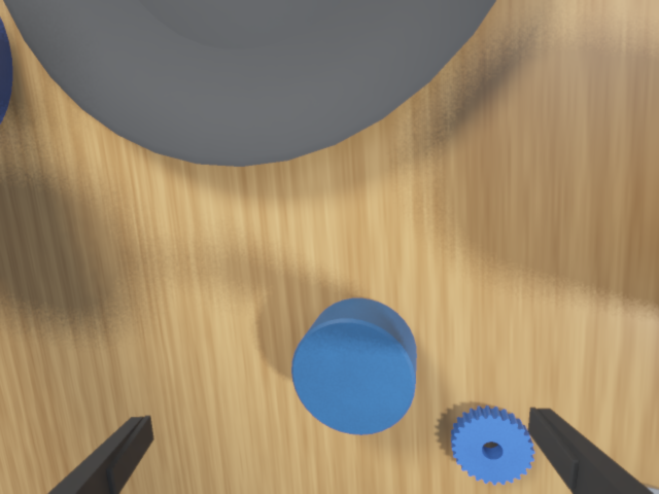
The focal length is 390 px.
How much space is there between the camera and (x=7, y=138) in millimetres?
198

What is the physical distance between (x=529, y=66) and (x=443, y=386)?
0.426ft

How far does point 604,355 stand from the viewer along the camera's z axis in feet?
0.498

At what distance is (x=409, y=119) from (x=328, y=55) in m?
0.039

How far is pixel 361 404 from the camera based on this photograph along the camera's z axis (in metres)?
0.150

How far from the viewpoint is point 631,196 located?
14.0 cm

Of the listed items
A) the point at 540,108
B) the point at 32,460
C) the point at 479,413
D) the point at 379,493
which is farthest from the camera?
the point at 32,460

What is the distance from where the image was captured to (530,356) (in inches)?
6.24

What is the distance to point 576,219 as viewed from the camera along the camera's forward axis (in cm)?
14.6

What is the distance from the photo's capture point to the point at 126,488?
0.224 metres

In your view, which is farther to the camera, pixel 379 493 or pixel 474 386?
pixel 379 493

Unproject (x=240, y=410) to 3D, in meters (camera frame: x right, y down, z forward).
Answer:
(-0.044, 0.081, 0.196)

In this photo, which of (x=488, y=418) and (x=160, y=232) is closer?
(x=488, y=418)

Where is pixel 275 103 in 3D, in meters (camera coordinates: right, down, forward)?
(-0.021, -0.055, 0.151)

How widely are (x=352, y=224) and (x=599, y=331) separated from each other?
0.104m

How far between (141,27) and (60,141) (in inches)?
2.83

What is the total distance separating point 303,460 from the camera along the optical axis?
0.193 metres
